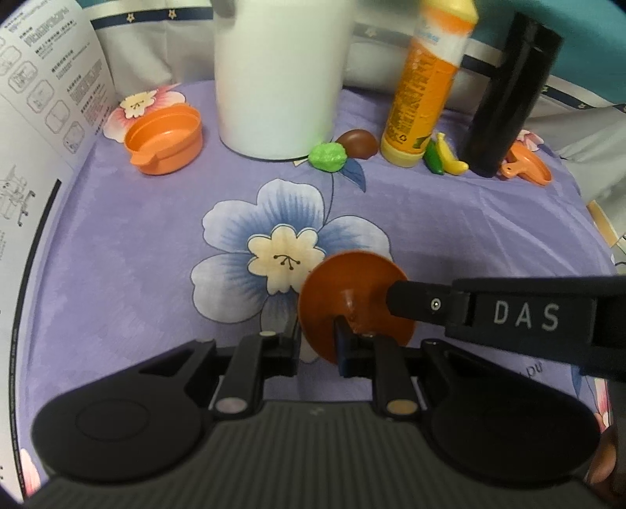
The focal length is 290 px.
Question: Determine the distance from the black bottle at (505, 98) to the spot at pixel (288, 220). Measure in mm. Number only.
Answer: 291

Question: Locate a small brown dish with one point.
Answer: (352, 298)

Question: Locate the orange bottle and estimate the distance from the camera (mm).
Answer: (423, 90), 238mm

Question: Locate a white jug and estimate the distance from the camera (mm).
Answer: (280, 78), 227mm

